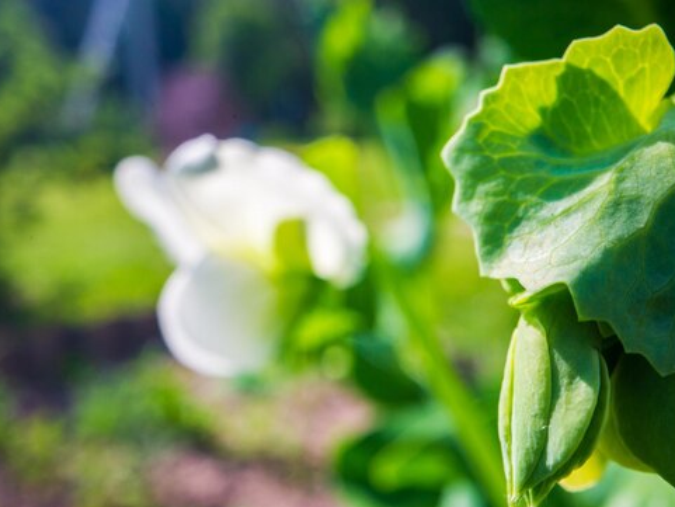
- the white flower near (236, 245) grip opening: 2.7 cm.
